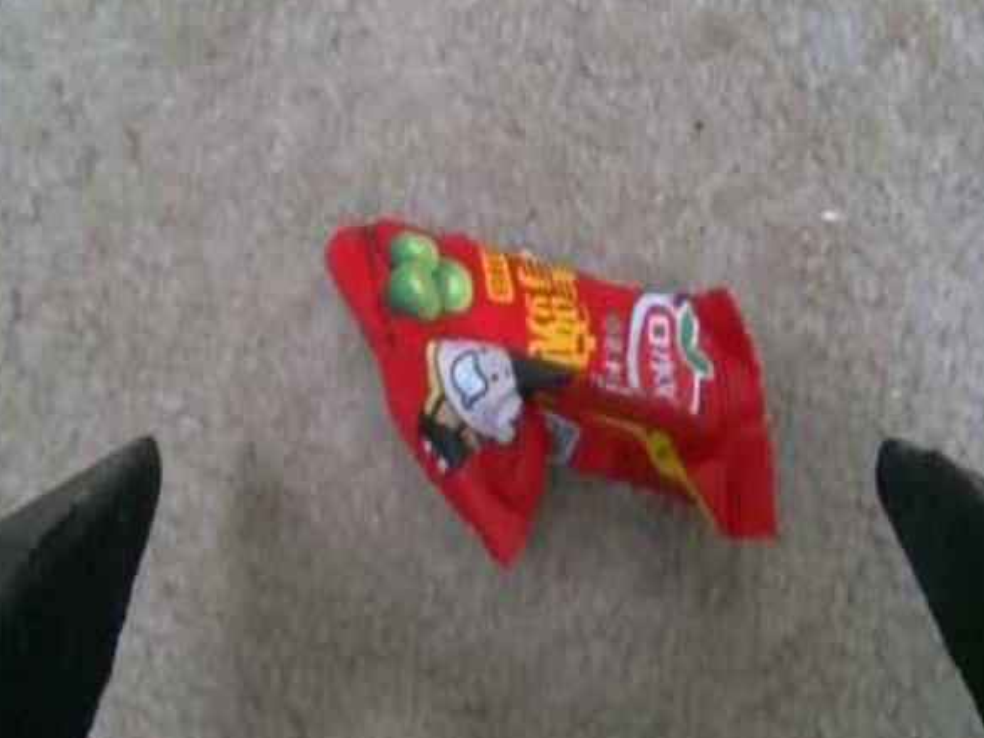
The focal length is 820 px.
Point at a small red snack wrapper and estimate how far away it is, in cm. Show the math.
Position in the image: (521, 364)
Edges: (387, 397), (758, 359)
Span in pixels = √((758 - 387)² + (397 - 359)²) = 373 px
Actual span ≈ 6.5 cm
Depth = focal length · actual span / span in pixels = 820 · 6.5 / 373 = 14.3 cm
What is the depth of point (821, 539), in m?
0.15
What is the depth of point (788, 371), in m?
0.15
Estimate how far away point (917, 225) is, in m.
0.16
